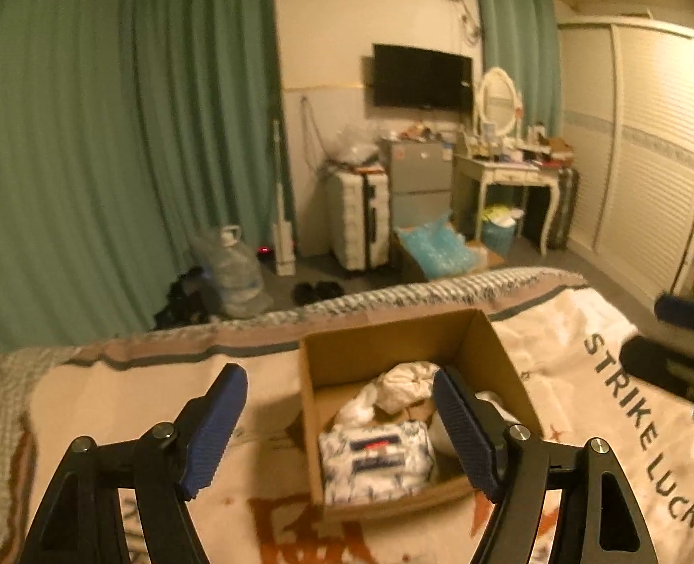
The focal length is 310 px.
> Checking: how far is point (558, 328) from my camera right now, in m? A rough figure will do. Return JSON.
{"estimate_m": 0.44}
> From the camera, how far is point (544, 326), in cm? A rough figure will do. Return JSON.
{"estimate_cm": 45}
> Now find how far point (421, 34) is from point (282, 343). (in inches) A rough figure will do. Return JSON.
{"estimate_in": 84}
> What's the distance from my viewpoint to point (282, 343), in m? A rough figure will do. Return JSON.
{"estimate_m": 0.46}
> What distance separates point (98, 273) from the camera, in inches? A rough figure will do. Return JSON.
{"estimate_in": 39}
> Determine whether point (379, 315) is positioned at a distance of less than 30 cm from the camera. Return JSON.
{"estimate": false}
